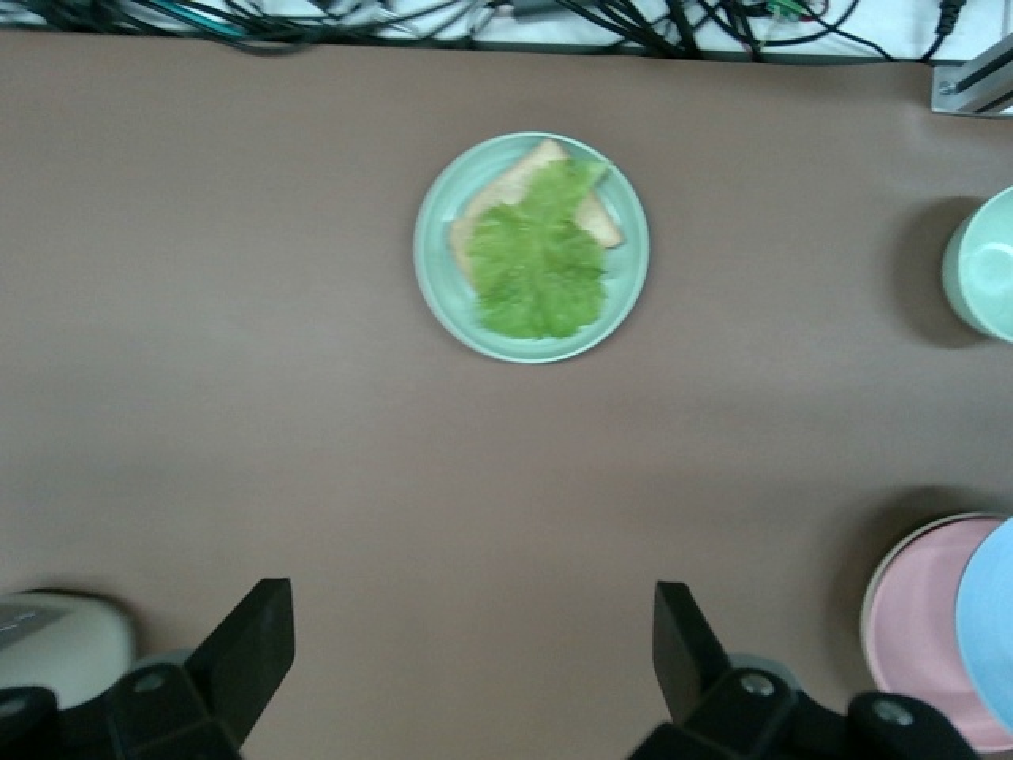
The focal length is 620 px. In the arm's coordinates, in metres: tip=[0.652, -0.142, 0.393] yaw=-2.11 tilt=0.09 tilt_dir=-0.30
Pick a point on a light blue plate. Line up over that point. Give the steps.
Light blue plate: at (448, 293)
Where the gripper would land: (511, 457)
Gap right in the image ≈ -0.051 m
Gap up in the image ≈ 0.146 m
Image right, in the arm's axes = (cos(yaw), sin(yaw)) = (cos(-2.11), sin(-2.11)) = (-0.513, -0.858)
Image up, in the arm's axes = (-sin(yaw), cos(yaw)) = (0.858, -0.513)
Move = gap right × image right + gap up × image up = -0.051 × (-0.513, -0.858) + 0.146 × (0.858, -0.513) = (0.151, -0.031) m
Target = tip + move = (0.652, -0.142) + (0.151, -0.031) = (0.803, -0.173) m
Distance to move = √(0.151² + (-0.031)²) = 0.154 m
Lined up before moving (within 0.02 m)? 0.154 ≥ 0.02, so no
